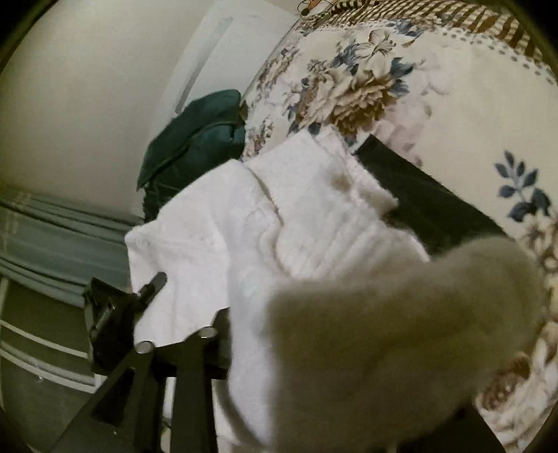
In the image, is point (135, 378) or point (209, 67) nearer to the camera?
point (135, 378)

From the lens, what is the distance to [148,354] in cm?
6.4

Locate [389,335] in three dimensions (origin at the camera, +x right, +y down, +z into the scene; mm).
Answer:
(42, 37, 66)

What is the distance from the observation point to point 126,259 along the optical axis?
1.435m

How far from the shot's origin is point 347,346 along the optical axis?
0.212ft

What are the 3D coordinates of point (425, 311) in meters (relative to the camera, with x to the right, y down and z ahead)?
(0.060, 0.031, 0.068)

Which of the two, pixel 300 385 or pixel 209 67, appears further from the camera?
pixel 209 67

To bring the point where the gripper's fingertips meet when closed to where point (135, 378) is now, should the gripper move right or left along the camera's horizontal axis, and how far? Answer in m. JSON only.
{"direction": "left", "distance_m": 0.051}

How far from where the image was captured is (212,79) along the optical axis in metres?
0.981

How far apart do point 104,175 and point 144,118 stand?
566 mm

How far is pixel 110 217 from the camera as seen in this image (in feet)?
4.932

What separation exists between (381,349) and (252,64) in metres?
1.405

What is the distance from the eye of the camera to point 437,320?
0.211 ft

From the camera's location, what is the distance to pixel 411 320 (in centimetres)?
6.8

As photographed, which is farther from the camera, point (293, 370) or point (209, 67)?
point (209, 67)

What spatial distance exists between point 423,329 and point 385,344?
19 millimetres

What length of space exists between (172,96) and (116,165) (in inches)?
27.39

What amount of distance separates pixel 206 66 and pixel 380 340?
140.9 cm

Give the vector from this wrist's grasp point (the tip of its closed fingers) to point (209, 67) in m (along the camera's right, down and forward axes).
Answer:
(-0.403, -1.025, 0.789)

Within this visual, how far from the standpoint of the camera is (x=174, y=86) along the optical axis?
1005mm

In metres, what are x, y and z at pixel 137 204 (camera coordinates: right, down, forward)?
(-1.260, -0.284, 1.611)

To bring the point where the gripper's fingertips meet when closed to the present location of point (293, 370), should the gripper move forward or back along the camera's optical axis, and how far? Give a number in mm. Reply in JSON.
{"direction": "back", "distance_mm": 69}

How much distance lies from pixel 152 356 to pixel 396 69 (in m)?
0.427

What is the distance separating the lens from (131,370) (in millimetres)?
54

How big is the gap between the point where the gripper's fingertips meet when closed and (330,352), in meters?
0.068
